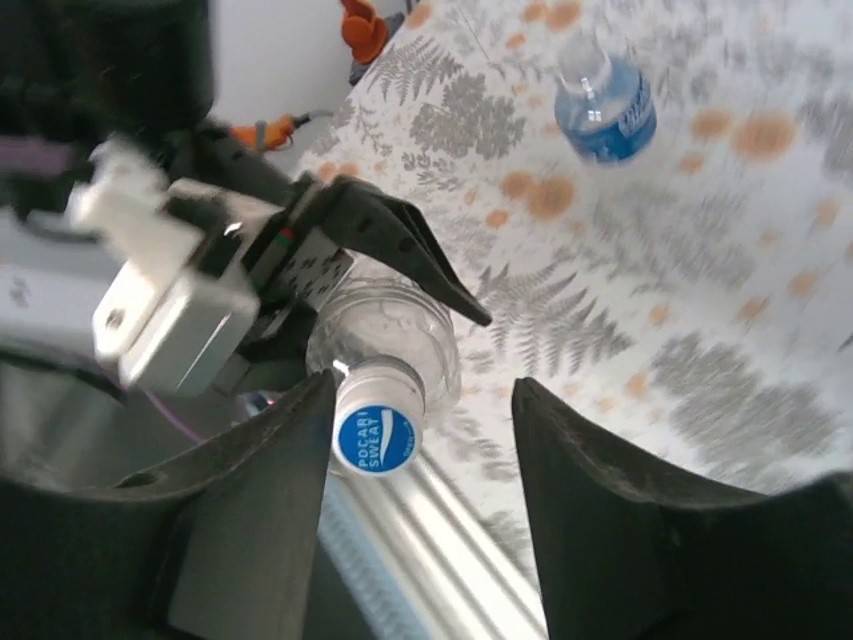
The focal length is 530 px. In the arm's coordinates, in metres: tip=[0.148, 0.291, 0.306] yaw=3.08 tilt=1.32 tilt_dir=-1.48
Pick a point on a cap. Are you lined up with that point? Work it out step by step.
Cap: at (377, 430)
Where the gripper would land if lowered straight down: (631, 482)
Error right in the picture ≈ -0.024 m
Error up in the picture ≈ -0.008 m, after correcting for the viewing angle (in raw pixels, the point is above the landing spot)
Picture right, in the arm's axes = (cos(yaw), sin(yaw)) = (cos(3.08), sin(3.08)) = (-0.998, 0.062)
Picture up, in the arm's axes = (-sin(yaw), cos(yaw)) = (-0.062, -0.998)
Move = error right × picture right + error up × picture up = -0.024 × (-0.998, 0.062) + (-0.008) × (-0.062, -0.998) = (0.024, 0.006) m
Target = tip + move = (0.148, 0.291) + (0.024, 0.006) = (0.172, 0.297) m
Distance to move = √(0.024² + 0.006²) = 0.025 m
Lined up (within 0.02 m)? 0.025 ≥ 0.02, so no
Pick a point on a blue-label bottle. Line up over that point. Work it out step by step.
Blue-label bottle: at (605, 110)
Where the gripper would land if lowered straight down: (631, 482)
Error right in the picture ≈ 0.042 m, after correcting for the viewing angle (in raw pixels, the point is left of the landing spot)
Error up in the picture ≈ 0.225 m
Picture right, in the arm's axes = (cos(yaw), sin(yaw)) = (cos(3.08), sin(3.08)) = (-0.998, 0.062)
Picture up, in the arm's axes = (-sin(yaw), cos(yaw)) = (-0.062, -0.998)
Move = error right × picture right + error up × picture up = 0.042 × (-0.998, 0.062) + 0.225 × (-0.062, -0.998) = (-0.056, -0.222) m
Target = tip + move = (0.148, 0.291) + (-0.056, -0.222) = (0.092, 0.069) m
Distance to move = √((-0.056)² + (-0.222)²) = 0.229 m
Lined up before moving (within 0.02 m)? 0.229 ≥ 0.02, so no
